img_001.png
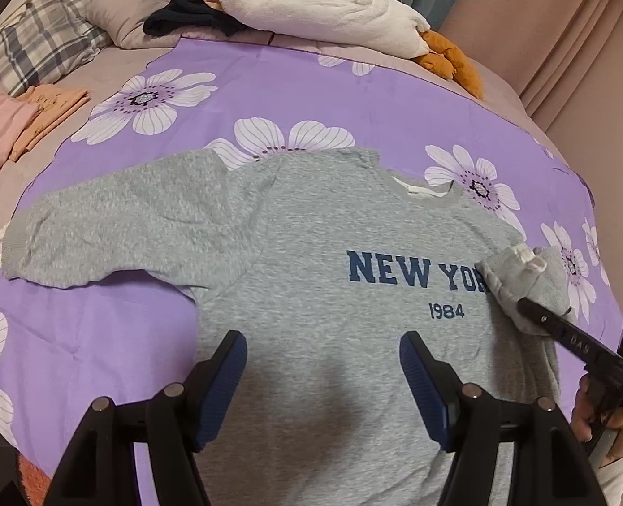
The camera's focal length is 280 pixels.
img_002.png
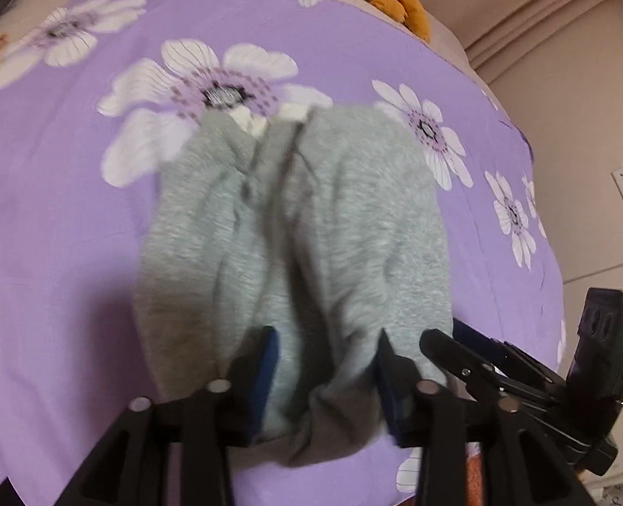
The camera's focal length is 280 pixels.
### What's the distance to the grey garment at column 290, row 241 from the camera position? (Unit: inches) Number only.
5.6

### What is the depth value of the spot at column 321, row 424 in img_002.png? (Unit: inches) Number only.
4.3

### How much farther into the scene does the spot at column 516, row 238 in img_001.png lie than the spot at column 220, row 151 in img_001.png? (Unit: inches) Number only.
1.9

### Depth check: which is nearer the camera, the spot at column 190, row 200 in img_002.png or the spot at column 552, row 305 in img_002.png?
spot at column 190, row 200 in img_002.png

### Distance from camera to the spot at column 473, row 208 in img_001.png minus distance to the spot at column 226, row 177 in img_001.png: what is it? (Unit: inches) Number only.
3.6

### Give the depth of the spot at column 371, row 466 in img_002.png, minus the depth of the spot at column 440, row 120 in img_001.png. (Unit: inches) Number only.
-13.5

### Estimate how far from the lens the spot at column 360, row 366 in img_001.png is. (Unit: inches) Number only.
7.8

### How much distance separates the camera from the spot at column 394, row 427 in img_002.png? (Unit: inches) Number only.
2.6

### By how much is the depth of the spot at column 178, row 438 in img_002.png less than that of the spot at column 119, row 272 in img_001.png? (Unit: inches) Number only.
5.0

